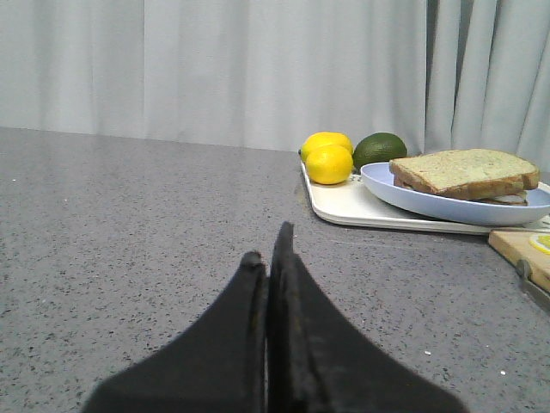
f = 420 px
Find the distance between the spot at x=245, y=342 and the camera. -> About 7.2 cm
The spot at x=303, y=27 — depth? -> About 72.2 cm
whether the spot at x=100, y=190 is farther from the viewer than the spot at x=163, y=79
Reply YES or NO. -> NO
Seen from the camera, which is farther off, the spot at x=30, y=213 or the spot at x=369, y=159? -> The spot at x=369, y=159
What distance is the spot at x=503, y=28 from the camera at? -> About 73.7 cm
